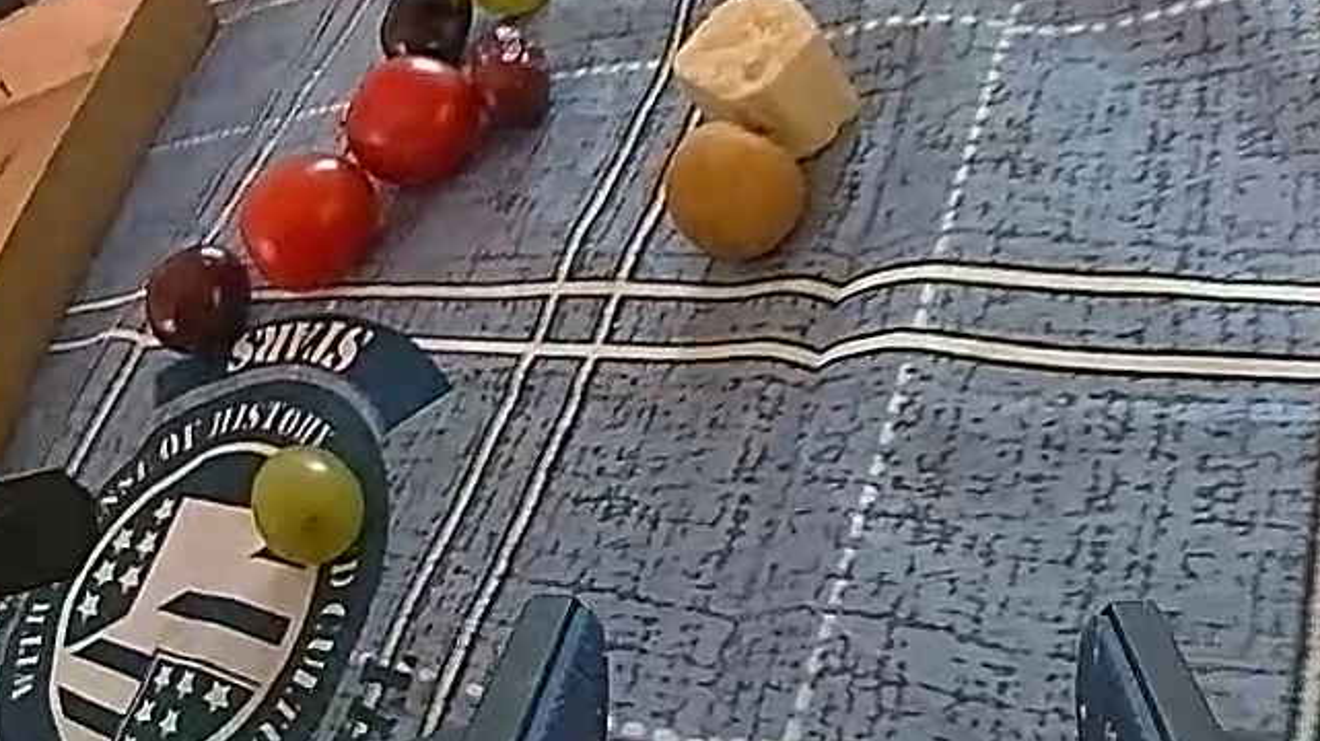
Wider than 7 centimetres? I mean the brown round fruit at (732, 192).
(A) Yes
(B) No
B
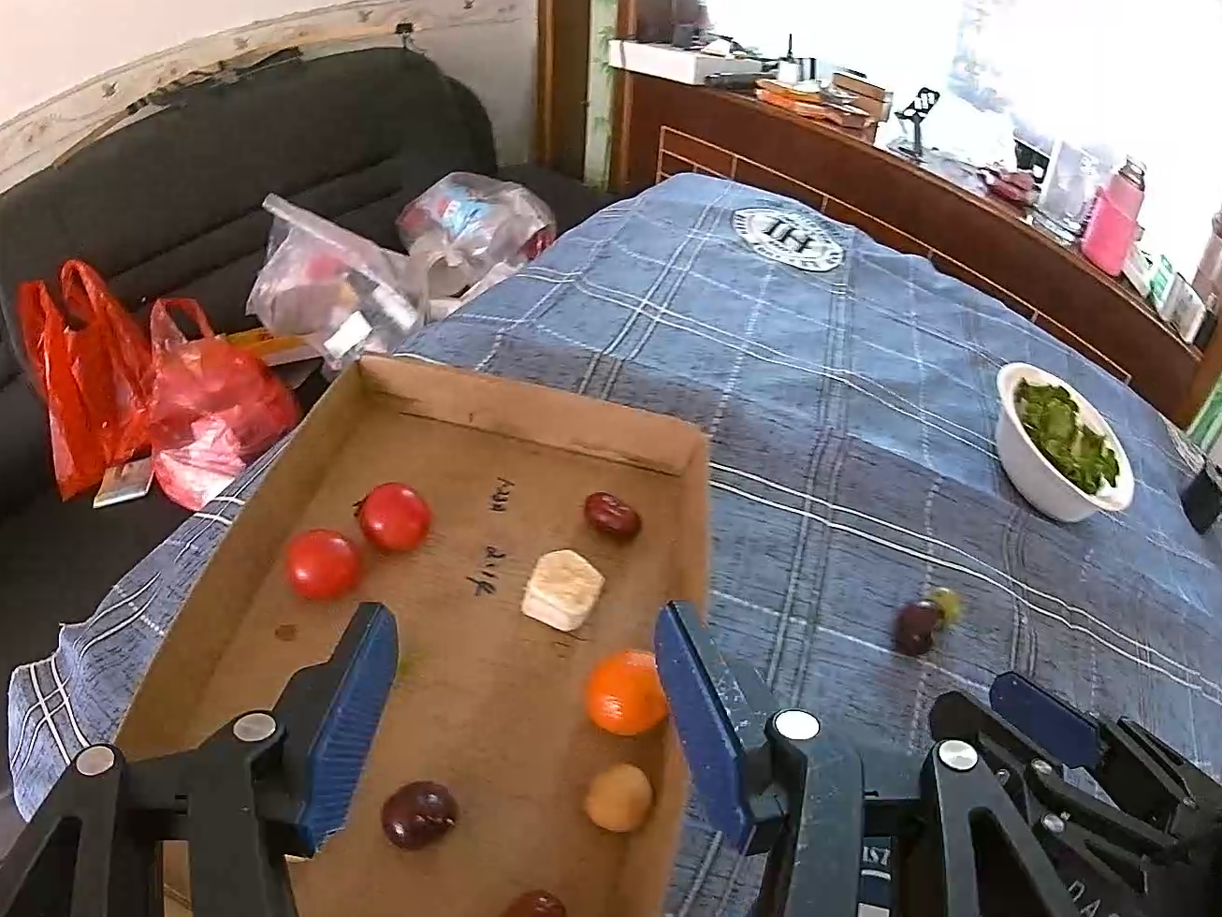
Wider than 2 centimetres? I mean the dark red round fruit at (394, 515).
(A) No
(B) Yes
B
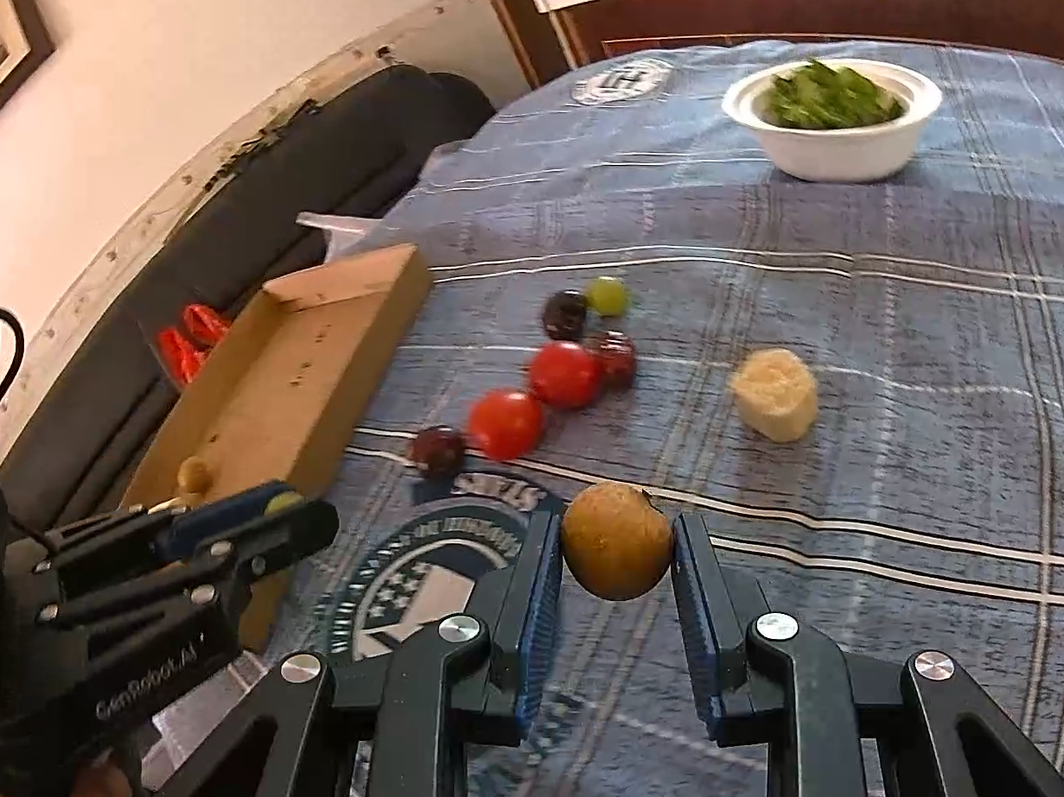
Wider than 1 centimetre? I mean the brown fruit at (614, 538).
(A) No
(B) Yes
B
